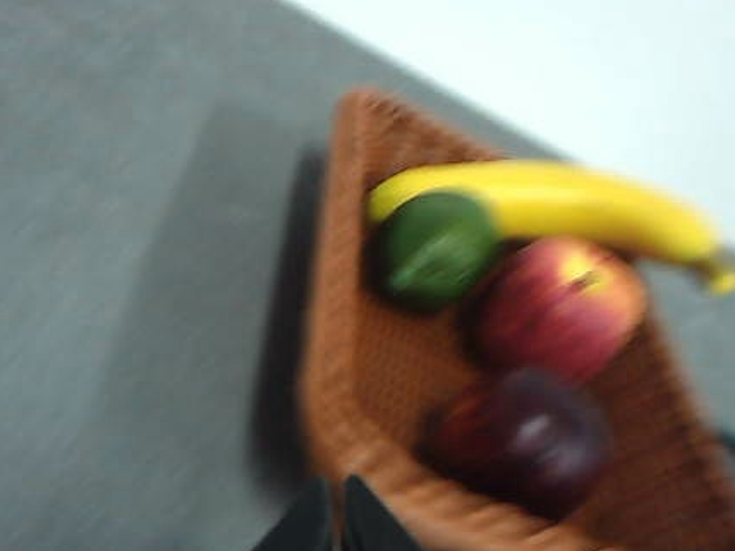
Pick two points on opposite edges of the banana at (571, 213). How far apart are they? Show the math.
Physical span ≈ 17.4 cm
Opposite edges: (393, 176), (719, 245)
Span in pixels = √((719 - 393)² + (245 - 176)²) = 333 px
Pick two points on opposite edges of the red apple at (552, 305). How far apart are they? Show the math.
Physical span ≈ 6.8 cm
Opposite edges: (490, 294), (636, 322)
Span in pixels = √((636 - 490)² + (322 - 294)²) = 149 px
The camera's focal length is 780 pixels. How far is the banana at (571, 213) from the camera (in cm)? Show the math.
Distance from the camera = focal length · physical span / span in pixels = 780 · 17.4 / 333 = 40.8 cm
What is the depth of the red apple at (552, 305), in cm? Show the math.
Distance from the camera = focal length · physical span / span in pixels = 780 · 6.8 / 149 = 35.6 cm
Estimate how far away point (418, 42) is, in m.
0.706
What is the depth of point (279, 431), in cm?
30.5
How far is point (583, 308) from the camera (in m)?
0.349
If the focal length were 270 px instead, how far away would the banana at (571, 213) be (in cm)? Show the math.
Distance from the camera = focal length · physical span / span in pixels = 270 · 17.4 / 333 = 14.1 cm
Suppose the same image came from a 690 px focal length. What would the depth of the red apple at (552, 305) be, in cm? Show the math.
Distance from the camera = focal length · physical span / span in pixels = 690 · 6.8 / 149 = 31.5 cm
